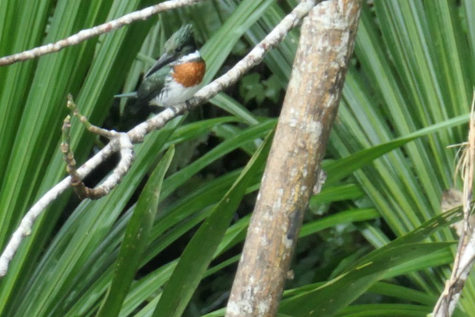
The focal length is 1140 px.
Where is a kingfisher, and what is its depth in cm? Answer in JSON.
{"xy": [172, 72], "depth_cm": 179.4}
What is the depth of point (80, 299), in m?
1.35
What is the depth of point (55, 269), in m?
1.35
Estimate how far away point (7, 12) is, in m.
1.25
